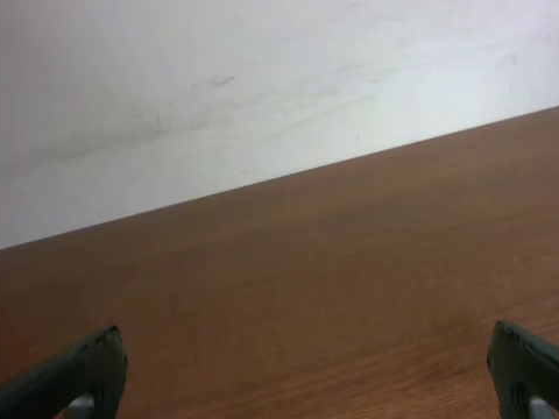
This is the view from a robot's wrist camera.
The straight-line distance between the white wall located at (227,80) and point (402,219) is 321 mm.
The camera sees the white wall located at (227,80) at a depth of 560 mm.
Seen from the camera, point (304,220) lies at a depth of 493 mm.
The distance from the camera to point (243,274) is 426 mm.
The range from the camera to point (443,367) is 263 mm.
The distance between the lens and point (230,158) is 614 mm.
